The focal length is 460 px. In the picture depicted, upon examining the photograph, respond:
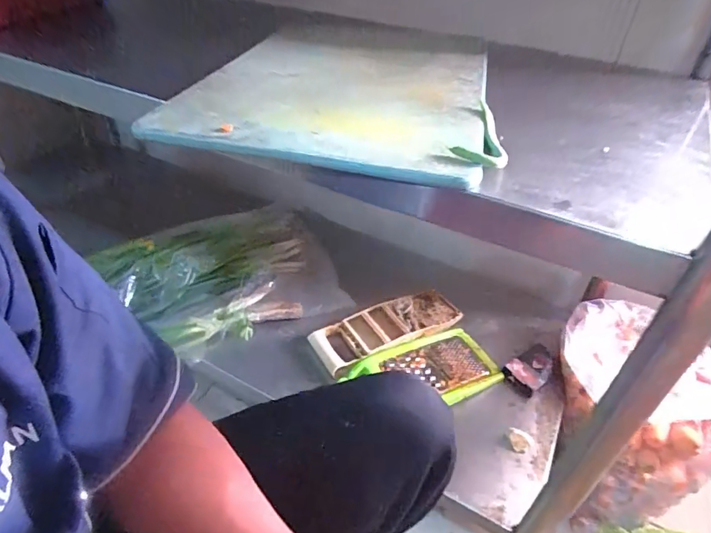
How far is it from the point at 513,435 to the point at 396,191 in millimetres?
467

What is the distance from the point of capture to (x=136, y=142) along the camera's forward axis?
1352 mm

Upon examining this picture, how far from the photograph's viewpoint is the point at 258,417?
440 mm

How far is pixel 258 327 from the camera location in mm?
838

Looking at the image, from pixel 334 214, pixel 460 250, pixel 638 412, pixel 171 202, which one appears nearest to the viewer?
pixel 638 412

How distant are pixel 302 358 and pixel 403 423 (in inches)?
16.21

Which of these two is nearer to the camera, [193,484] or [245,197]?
[193,484]

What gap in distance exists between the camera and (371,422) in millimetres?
398

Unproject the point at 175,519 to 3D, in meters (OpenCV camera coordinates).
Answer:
(-0.127, 0.178, 0.323)

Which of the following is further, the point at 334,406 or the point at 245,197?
the point at 245,197

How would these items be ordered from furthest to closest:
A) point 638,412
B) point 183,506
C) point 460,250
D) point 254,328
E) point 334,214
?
point 334,214 > point 460,250 > point 254,328 > point 638,412 > point 183,506

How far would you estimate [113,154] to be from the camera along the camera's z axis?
4.501 feet

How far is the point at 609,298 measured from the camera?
0.80 meters

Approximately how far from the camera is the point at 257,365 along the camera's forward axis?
2.580 feet

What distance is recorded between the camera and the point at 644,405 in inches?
14.82

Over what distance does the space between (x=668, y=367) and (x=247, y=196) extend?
3.388 ft

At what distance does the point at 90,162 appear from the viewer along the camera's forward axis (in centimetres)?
138.0

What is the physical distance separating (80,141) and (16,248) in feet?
4.54

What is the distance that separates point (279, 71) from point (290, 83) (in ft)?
0.14

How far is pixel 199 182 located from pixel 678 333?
120.5 cm

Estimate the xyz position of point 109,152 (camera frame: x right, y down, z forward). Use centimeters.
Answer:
(-73.6, -33.9, 136.8)

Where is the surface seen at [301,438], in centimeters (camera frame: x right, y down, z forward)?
(-4.8, 15.5, 41.2)

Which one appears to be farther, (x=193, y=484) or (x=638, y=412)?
(x=638, y=412)
